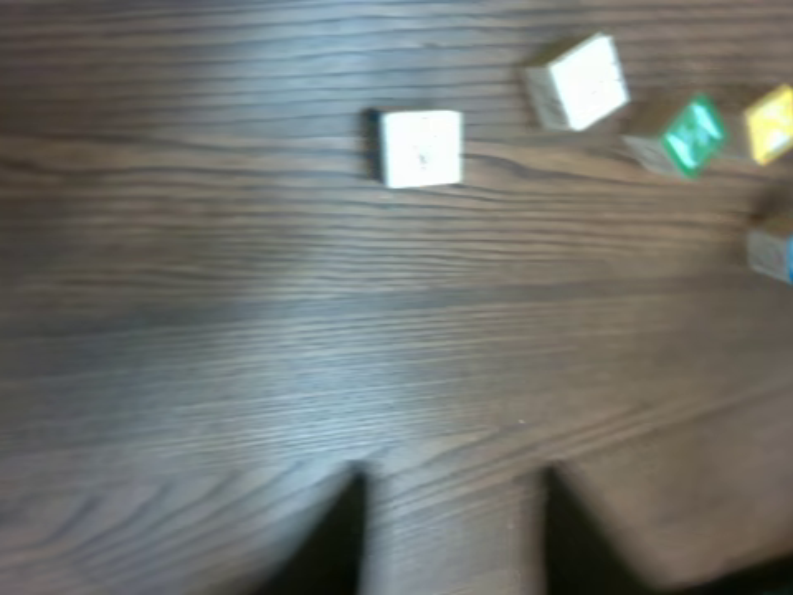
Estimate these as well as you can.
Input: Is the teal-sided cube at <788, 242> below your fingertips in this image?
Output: No.
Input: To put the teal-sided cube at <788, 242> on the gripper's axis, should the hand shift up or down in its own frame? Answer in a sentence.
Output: For pointing at the teal-sided cube at <788, 242>, the required vertical shift in the tool frame is down.
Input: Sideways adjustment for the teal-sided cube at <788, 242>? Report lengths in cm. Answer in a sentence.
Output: The horizontal offset in the image from the tool tip to the teal-sided cube at <788, 242> is 19.9 centimeters right.
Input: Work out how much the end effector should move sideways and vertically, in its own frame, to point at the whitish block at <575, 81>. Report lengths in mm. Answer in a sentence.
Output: To center the whitish block at <575, 81> on the tool axis, the gripper moves 55 millimeters right and 55 millimeters up.
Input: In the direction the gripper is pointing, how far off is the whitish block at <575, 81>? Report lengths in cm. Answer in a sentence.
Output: Along where the gripper points, the separation between its tips and the whitish block at <575, 81> is 17.2 centimeters.
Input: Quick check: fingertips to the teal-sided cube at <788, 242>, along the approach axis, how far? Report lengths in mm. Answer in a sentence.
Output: The along-axis distance from the fingertips to the teal-sided cube at <788, 242> works out to 223 millimeters.
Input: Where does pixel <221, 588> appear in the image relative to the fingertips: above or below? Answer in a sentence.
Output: In the image, pixel <221, 588> is below the fingertips.
